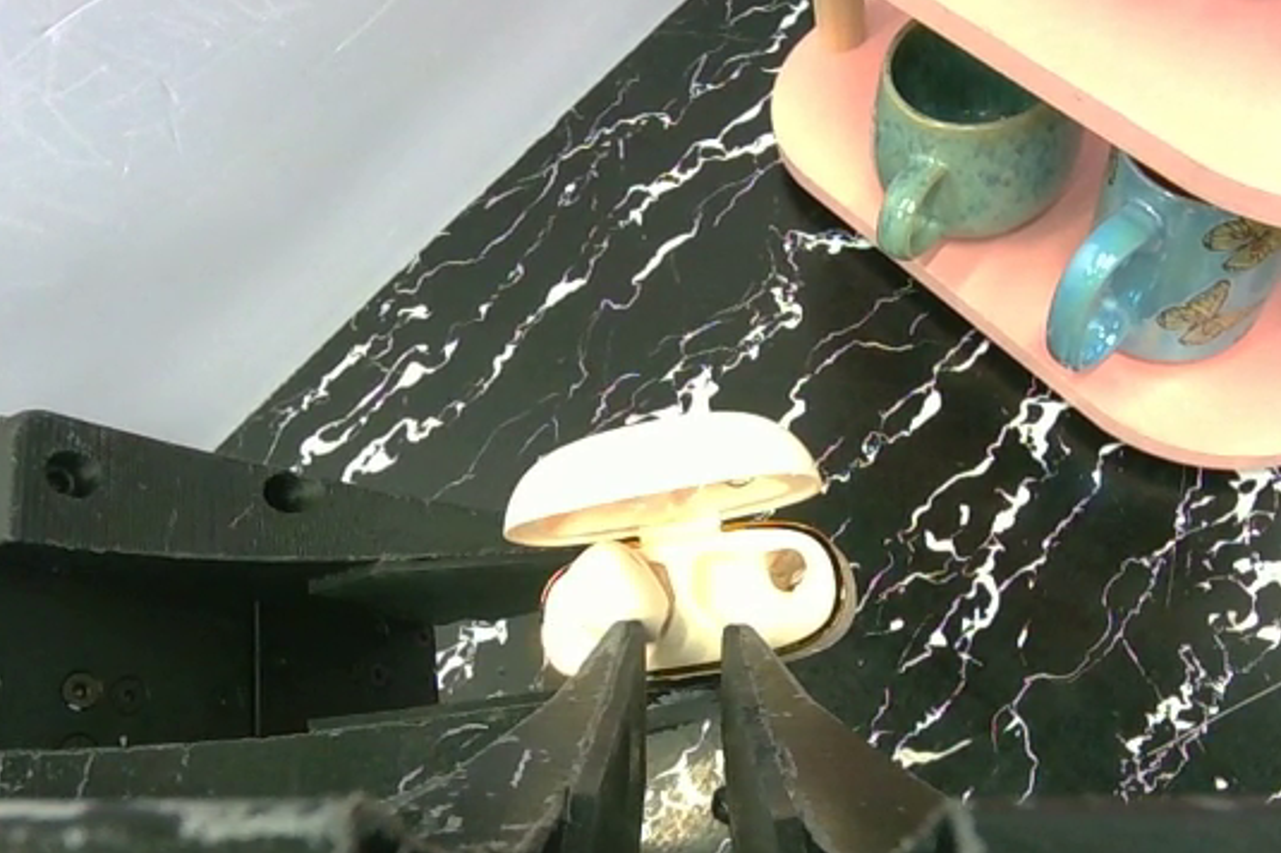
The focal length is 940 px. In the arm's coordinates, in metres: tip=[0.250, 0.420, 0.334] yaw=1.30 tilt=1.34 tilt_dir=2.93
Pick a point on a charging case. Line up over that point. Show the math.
Charging case: pixel (647, 494)
Where the gripper would land: (691, 664)
Offset right in the image ~ -0.001 m
Offset up in the image ~ 0.019 m
Image right, in the arm's axes = (cos(yaw), sin(yaw)) = (cos(1.30), sin(1.30)) = (0.267, 0.964)
Image up, in the arm's axes = (-sin(yaw), cos(yaw)) = (-0.964, 0.267)
Move = offset right * image right + offset up * image up = -0.001 * (0.267, 0.964) + 0.019 * (-0.964, 0.267) = (-0.019, 0.004) m
Goal = tip + move = (0.250, 0.420) + (-0.019, 0.004) = (0.231, 0.424) m
Length of the move = sqrt((-0.019)**2 + 0.004**2) = 0.019 m
Lined up before the move (within 0.02 m)? 0.019 < 0.02, so yes
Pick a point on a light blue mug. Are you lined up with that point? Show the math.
Light blue mug: pixel (1169, 279)
Where the gripper would land: (691, 664)
Offset right in the image ~ 0.161 m
Offset up in the image ~ 0.219 m
Image right, in the arm's axes = (cos(yaw), sin(yaw)) = (cos(1.30), sin(1.30)) = (0.267, 0.964)
Image up, in the arm's axes = (-sin(yaw), cos(yaw)) = (-0.964, 0.267)
Move = offset right * image right + offset up * image up = 0.161 * (0.267, 0.964) + 0.219 * (-0.964, 0.267) = (-0.168, 0.214) m
Goal = tip + move = (0.250, 0.420) + (-0.168, 0.214) = (0.082, 0.634) m
Length of the move = sqrt((-0.168)**2 + 0.214**2) = 0.272 m
Lined up (within 0.02 m)? 0.272 >= 0.02, so no
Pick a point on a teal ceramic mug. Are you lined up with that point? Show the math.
Teal ceramic mug: pixel (973, 154)
Where the gripper would land: (691, 664)
Offset right in the image ~ 0.092 m
Offset up in the image ~ 0.302 m
Image right, in the arm's axes = (cos(yaw), sin(yaw)) = (cos(1.30), sin(1.30)) = (0.267, 0.964)
Image up, in the arm's axes = (-sin(yaw), cos(yaw)) = (-0.964, 0.267)
Move = offset right * image right + offset up * image up = 0.092 * (0.267, 0.964) + 0.302 * (-0.964, 0.267) = (-0.267, 0.169) m
Goal = tip + move = (0.250, 0.420) + (-0.267, 0.169) = (-0.017, 0.589) m
Length of the move = sqrt((-0.267)**2 + 0.169**2) = 0.316 m
Lined up (within 0.02 m)? 0.316 >= 0.02, so no
